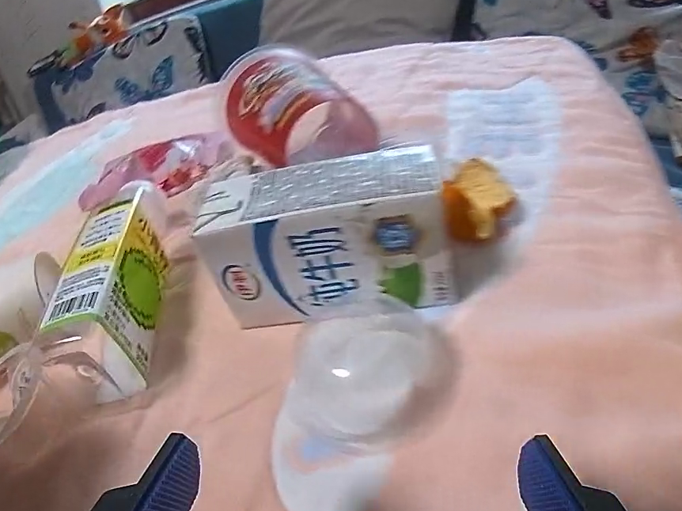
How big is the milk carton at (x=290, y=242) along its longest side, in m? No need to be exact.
around 0.10m
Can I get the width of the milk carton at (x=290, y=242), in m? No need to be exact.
I'd say 0.07m.
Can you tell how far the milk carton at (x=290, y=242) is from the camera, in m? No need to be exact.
It's about 0.20m away.
